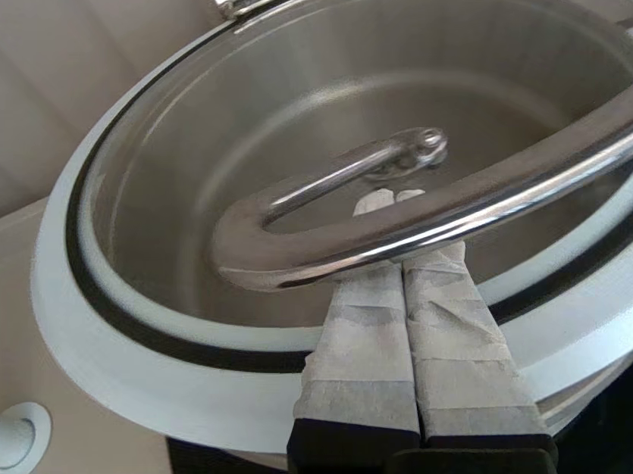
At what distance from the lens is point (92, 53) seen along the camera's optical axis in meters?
0.416

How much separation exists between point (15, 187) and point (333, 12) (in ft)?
1.115

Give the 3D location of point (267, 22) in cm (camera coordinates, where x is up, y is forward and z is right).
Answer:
(15.3, 35.5, -3.5)

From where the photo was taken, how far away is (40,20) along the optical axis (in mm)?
388

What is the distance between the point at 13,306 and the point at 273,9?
33.8 centimetres

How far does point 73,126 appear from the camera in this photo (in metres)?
0.454

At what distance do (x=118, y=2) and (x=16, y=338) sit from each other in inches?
11.29

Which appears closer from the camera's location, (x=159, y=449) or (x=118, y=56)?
(x=159, y=449)

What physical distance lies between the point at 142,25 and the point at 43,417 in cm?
31.4

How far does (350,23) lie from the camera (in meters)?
0.355

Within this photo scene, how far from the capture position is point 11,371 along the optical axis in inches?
16.14

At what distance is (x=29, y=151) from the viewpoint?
0.459 metres

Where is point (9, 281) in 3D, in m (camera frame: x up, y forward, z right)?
(-0.041, 0.468, -0.280)

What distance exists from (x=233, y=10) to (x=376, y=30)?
110mm

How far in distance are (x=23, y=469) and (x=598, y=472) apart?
14.68 inches

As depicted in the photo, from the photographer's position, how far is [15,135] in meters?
0.445

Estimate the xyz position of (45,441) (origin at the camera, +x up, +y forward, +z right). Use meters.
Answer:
(-0.146, 0.362, -0.193)

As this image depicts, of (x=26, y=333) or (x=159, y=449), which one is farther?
(x=26, y=333)

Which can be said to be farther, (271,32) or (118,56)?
(118,56)

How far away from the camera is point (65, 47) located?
16.01 inches

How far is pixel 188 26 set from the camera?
42.4 centimetres
